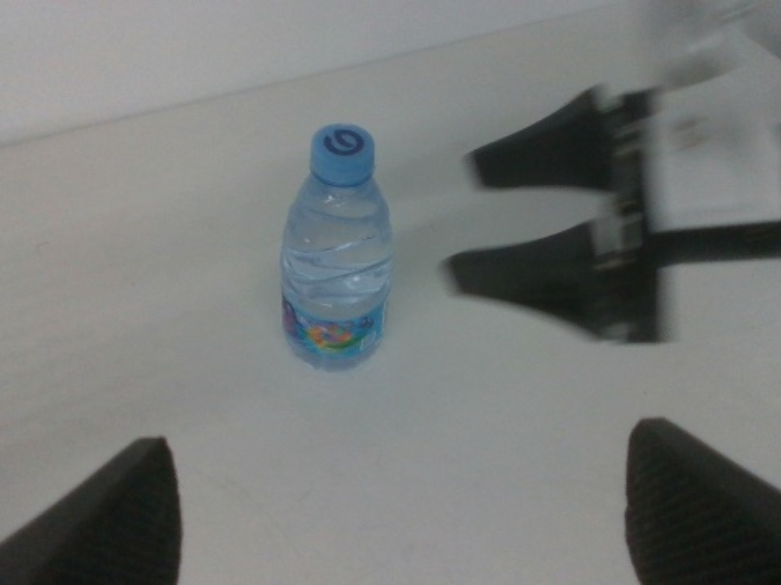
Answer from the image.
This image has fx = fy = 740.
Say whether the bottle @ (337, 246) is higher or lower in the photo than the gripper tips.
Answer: higher
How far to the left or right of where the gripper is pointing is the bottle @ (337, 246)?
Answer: left 2.8 cm
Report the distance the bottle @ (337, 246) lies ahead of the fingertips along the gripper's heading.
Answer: roughly 25.8 cm
